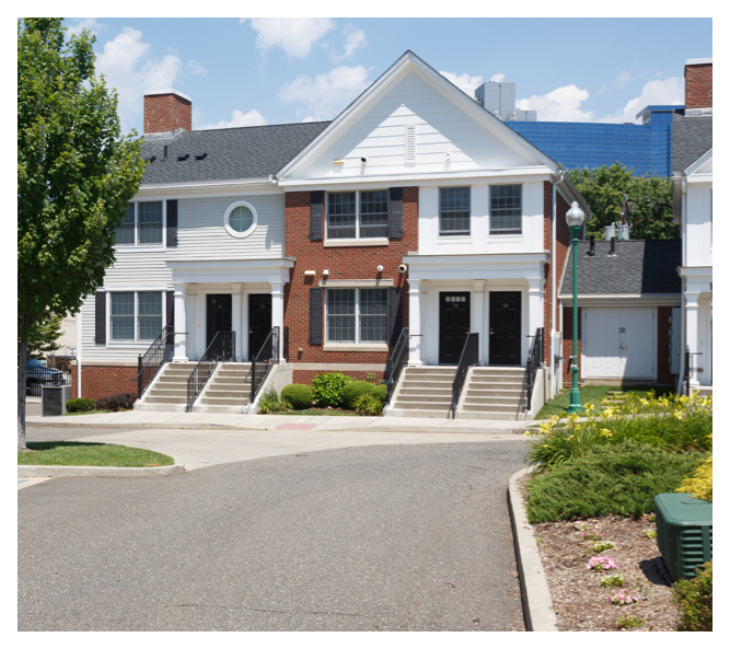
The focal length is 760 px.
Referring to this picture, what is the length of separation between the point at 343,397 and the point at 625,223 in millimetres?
17272

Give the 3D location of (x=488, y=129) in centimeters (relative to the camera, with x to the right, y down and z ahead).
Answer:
(367, -578, 2267)

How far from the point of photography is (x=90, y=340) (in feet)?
87.8

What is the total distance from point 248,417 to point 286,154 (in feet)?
33.1

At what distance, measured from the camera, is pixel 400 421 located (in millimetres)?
19703

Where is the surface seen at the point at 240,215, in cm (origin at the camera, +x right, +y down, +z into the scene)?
(-416, -365, 2545)

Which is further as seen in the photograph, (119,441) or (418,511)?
(119,441)

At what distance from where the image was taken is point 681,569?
5.78m

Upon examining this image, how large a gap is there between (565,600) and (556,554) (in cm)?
125

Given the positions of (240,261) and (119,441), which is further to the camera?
(240,261)

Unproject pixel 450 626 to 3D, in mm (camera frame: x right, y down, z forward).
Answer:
(643, 2276, 5758)

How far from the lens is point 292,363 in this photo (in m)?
24.1

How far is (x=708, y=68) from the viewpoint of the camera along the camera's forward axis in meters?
26.5

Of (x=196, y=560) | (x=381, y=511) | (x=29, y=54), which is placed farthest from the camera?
(x=29, y=54)

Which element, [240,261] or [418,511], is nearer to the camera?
[418,511]

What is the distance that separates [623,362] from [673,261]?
4.23 m

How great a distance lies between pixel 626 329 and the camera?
25.2 meters

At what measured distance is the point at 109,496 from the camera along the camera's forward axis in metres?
10.6

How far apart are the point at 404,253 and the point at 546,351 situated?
17.1ft

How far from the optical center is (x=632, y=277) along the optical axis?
25781 mm

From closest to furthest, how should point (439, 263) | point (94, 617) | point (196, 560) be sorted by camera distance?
point (94, 617) < point (196, 560) < point (439, 263)

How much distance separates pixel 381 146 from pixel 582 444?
607 inches

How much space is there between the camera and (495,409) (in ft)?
66.0
